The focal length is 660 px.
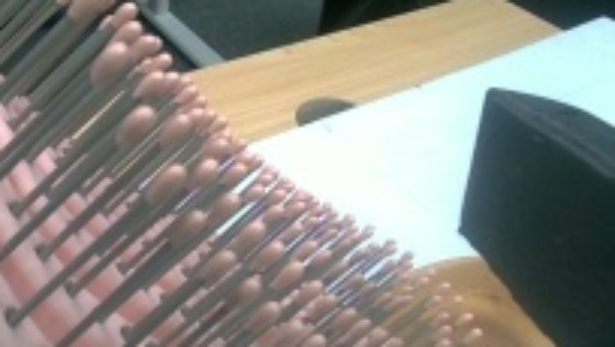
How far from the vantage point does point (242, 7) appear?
6.649ft

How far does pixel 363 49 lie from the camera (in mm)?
483

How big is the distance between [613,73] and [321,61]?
19.0 centimetres

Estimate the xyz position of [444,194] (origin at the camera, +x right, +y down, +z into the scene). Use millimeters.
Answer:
(67, 11, 348)

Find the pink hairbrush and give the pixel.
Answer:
(110, 242)

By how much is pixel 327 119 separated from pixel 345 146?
0.076ft

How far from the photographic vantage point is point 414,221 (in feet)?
1.077

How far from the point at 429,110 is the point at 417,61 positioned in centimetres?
8.5

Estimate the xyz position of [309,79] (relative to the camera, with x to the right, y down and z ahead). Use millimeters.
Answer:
(0, -61, 438)

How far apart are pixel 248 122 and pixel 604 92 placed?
0.752 ft

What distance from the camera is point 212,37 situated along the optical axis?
1848 mm

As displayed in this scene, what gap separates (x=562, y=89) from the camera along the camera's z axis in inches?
17.78

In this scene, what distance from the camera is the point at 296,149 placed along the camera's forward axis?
0.352 meters

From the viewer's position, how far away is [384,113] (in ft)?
1.292

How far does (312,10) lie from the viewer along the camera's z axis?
208.4 centimetres
